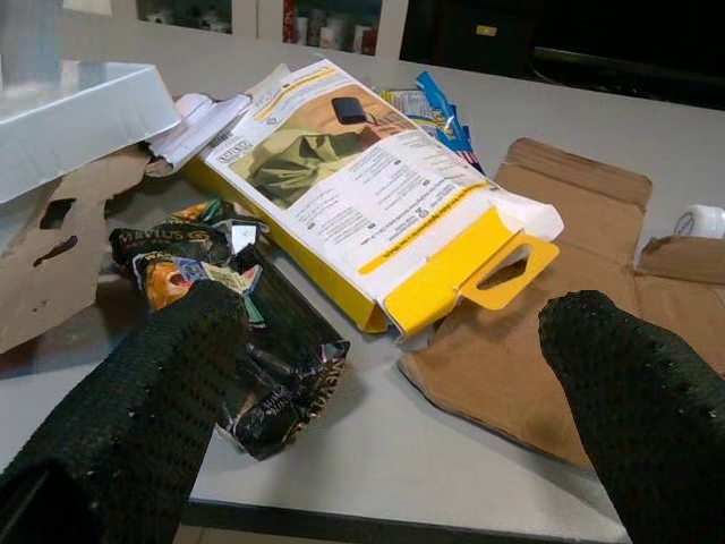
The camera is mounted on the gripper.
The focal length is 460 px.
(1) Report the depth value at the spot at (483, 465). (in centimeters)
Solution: Roughly 15.9 cm.
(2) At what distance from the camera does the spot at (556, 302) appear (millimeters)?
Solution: Roughly 97 mm from the viewpoint.
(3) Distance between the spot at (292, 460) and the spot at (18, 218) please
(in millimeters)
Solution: Close to 179 mm.
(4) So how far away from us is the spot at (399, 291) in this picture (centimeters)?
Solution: Around 18.7 cm.
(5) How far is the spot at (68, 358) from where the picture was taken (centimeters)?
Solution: I'd say 16.7 cm.
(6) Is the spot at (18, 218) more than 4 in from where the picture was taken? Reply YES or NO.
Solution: YES
